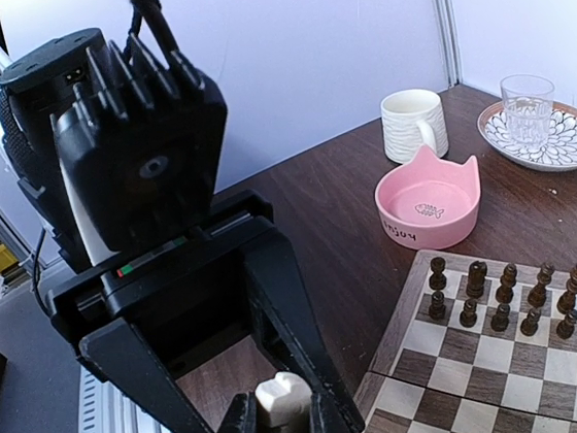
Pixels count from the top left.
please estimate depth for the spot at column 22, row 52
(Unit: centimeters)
About 40.5 centimeters.
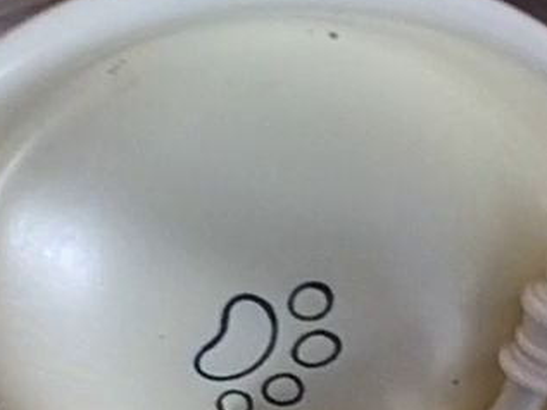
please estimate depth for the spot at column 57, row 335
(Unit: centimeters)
About 9.4 centimeters.
